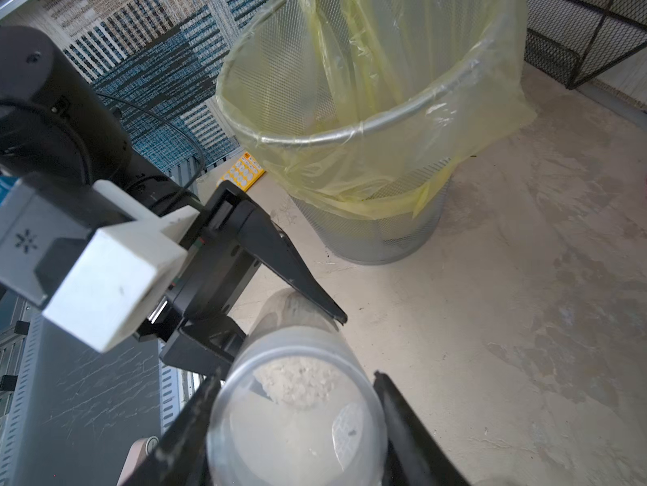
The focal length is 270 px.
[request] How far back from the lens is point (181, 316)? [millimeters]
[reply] Maybe 157mm.
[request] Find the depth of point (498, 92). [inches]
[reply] 8in from the camera.
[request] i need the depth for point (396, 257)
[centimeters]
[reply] Approximately 44cm.
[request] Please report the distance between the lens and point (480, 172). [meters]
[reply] 0.47m or so.
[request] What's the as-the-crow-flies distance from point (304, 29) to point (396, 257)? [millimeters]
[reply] It comes to 318mm.
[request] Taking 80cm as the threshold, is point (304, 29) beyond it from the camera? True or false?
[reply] false
